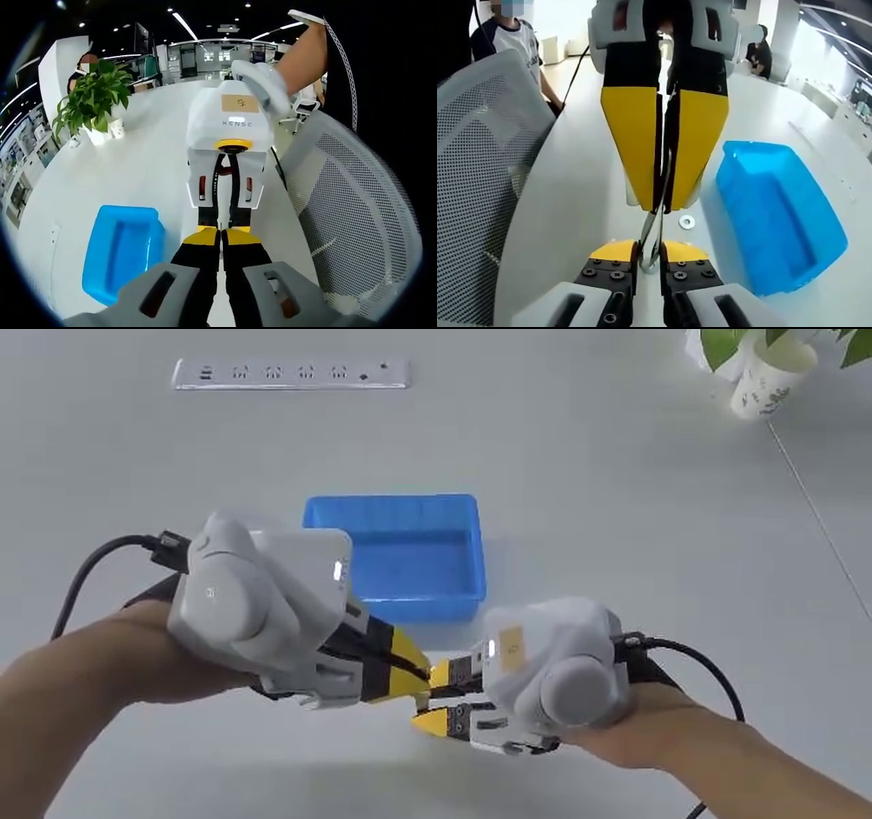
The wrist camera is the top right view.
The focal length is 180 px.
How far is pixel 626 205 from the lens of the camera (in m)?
0.18

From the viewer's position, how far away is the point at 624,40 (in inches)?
2.51

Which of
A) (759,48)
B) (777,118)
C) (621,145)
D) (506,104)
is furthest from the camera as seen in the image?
(759,48)

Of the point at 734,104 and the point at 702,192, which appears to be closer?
the point at 702,192

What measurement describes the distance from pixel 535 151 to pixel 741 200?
11.29 inches

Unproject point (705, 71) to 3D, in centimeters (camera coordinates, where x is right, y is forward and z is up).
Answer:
(2.1, 6.6, 3.7)

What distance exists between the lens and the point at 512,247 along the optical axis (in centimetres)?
12.3

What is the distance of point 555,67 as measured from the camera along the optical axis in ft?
9.77

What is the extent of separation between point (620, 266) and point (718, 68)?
9.9 cm

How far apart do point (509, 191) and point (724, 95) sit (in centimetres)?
25.0

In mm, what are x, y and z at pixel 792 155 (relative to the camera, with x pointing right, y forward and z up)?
(191, 202, 10)

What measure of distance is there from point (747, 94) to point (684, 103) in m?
0.56

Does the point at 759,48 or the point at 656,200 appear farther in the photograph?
the point at 759,48

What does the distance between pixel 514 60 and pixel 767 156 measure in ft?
1.31

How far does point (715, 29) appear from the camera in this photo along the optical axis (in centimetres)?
6.8

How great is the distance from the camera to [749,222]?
0.15 m

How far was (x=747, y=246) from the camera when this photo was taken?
0.14 metres

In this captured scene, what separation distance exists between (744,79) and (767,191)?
66.5 cm

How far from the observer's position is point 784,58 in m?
1.75

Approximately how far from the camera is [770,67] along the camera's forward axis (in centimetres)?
168.3

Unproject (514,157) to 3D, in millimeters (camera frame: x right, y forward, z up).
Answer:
(-191, 199, 6)

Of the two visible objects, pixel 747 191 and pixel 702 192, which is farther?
pixel 702 192

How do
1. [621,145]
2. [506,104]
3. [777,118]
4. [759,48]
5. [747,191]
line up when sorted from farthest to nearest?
[759,48] → [777,118] → [506,104] → [747,191] → [621,145]
